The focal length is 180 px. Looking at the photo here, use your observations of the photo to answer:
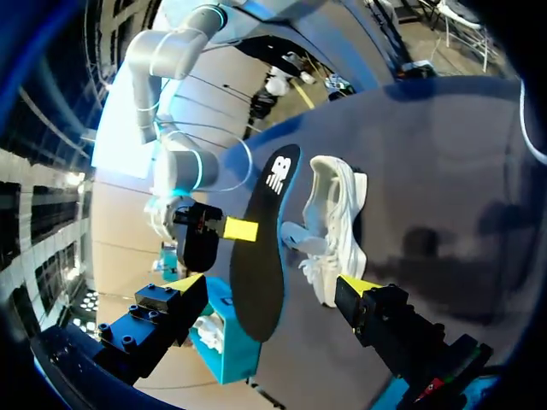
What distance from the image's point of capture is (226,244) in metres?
0.746

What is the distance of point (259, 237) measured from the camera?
8.07 inches

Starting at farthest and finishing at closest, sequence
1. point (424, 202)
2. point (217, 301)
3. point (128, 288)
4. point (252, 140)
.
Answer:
1. point (128, 288)
2. point (252, 140)
3. point (217, 301)
4. point (424, 202)

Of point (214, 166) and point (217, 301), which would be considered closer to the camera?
point (214, 166)

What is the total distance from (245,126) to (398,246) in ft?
8.202

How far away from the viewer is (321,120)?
46.9cm

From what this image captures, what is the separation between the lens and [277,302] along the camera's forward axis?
170 mm

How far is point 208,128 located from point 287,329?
2.275 metres

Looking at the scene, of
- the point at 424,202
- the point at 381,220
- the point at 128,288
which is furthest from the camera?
the point at 128,288

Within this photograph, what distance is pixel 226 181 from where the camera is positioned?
0.874m

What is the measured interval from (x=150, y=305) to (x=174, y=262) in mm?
1925

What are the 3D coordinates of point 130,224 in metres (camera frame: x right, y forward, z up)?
(-1.745, 1.722, -0.186)

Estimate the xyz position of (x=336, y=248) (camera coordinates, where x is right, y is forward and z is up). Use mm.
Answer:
(105, 279, -64)

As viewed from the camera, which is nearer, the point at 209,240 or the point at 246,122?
the point at 209,240

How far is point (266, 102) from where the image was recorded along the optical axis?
2.093 meters

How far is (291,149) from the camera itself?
0.758 ft

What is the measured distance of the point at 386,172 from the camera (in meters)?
0.309

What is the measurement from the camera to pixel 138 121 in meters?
0.433

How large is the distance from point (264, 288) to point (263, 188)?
0.123 m

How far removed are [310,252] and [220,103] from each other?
2443 mm

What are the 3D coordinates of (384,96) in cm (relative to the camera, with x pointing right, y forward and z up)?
(27.8, 31.8, 28.0)

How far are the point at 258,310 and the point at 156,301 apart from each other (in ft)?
0.490

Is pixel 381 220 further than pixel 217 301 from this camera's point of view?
No
